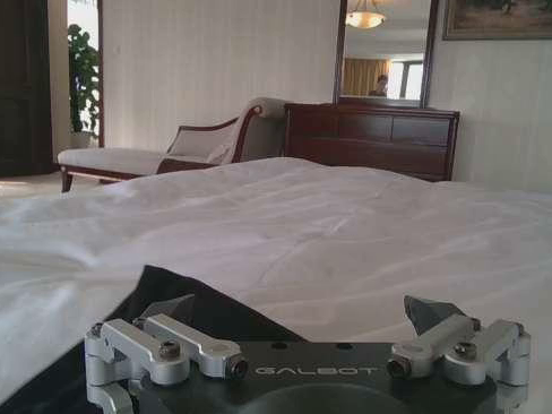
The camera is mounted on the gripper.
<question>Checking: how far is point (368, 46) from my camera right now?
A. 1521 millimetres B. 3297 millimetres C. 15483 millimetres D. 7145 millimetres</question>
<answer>B. 3297 millimetres</answer>
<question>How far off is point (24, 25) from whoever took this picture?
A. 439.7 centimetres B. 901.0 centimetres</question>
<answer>A. 439.7 centimetres</answer>
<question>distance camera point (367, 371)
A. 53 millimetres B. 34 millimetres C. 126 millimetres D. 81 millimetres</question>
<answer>C. 126 millimetres</answer>
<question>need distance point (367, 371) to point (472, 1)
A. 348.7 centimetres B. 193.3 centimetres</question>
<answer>A. 348.7 centimetres</answer>
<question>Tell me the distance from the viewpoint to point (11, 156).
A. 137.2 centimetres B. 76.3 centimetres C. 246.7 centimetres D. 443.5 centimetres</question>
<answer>D. 443.5 centimetres</answer>
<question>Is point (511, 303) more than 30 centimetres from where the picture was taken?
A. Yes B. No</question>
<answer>A. Yes</answer>
